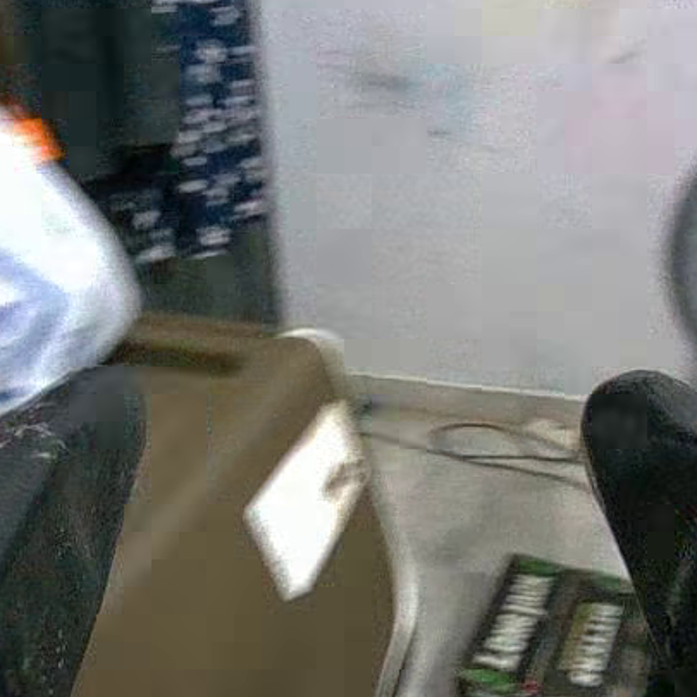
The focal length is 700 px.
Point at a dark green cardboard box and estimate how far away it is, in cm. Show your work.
Pixel: (555, 666)
Edge pixels: (467, 652), (644, 693)
Apparent size = √((644 - 467)² + (693 - 652)²) = 182 px
Actual size ≈ 20.3 cm
Depth = focal length × actual size / apparent size = 700 × 20.3 / 182 = 78.1 cm
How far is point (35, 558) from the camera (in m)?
0.06
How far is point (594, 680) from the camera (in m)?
0.78
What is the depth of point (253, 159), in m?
1.14
